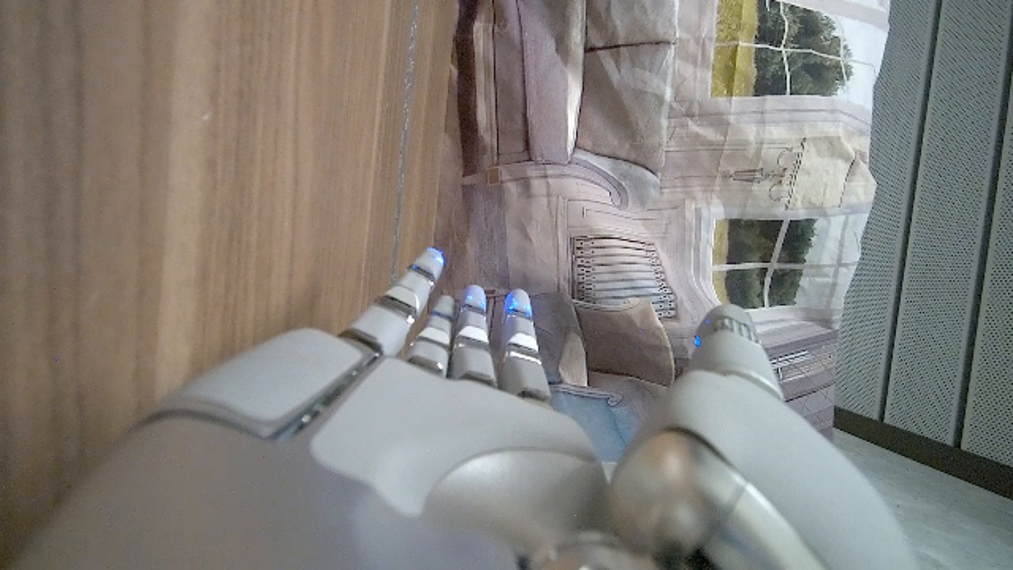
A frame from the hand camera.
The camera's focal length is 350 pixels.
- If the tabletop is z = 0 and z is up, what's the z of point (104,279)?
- Point (104,279) is 0.0 centimetres above the tabletop.
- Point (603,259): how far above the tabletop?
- Point (603,259) is 28.6 centimetres above the tabletop.
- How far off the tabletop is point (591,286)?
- Measured up from the tabletop, point (591,286) is at 27.3 centimetres.
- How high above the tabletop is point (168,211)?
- Measured up from the tabletop, point (168,211) is at 0.0 centimetres.
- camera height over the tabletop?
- The lens's height over the tabletop is 9.9 centimetres.
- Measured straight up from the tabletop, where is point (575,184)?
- Point (575,184) is 22.8 centimetres above the tabletop.
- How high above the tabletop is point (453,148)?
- Relative to the tabletop, the height of point (453,148) is 1.8 centimetres.
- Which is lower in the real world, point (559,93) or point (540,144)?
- Of point (559,93) and point (540,144), point (540,144) is lower.
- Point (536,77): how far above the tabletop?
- Point (536,77) is 14.5 centimetres above the tabletop.
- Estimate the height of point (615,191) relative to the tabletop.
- Point (615,191) is 31.2 centimetres above the tabletop.
